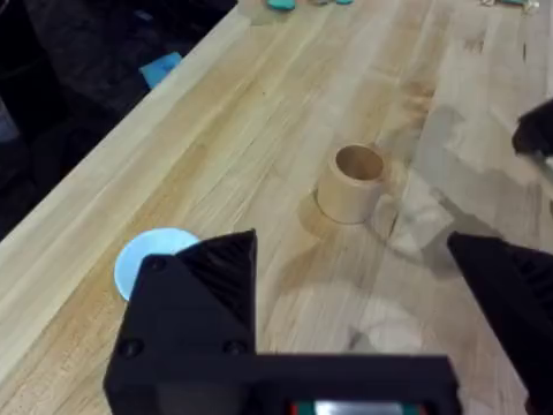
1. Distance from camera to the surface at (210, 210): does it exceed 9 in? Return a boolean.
True
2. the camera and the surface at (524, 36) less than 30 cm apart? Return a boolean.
False
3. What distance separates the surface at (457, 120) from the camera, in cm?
52.3 cm
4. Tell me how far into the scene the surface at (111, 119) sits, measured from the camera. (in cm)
160.5 cm
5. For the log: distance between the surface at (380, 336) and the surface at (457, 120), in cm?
30.6 cm
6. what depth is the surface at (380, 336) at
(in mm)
348 mm
